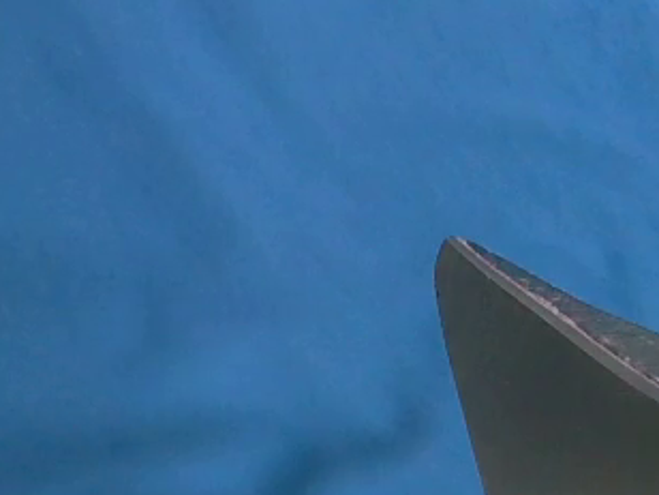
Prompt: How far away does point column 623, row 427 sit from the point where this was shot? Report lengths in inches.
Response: It's roughly 3.6 inches from the lens.

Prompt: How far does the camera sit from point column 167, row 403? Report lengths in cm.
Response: It's about 26.6 centimetres away.

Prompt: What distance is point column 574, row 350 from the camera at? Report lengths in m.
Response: About 0.102 metres.

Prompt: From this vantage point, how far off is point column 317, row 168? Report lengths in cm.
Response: I'd estimate 29.7 centimetres.

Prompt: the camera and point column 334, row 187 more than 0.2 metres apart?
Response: Yes.

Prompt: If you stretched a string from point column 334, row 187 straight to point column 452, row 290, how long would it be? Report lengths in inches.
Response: roughly 6.1 inches

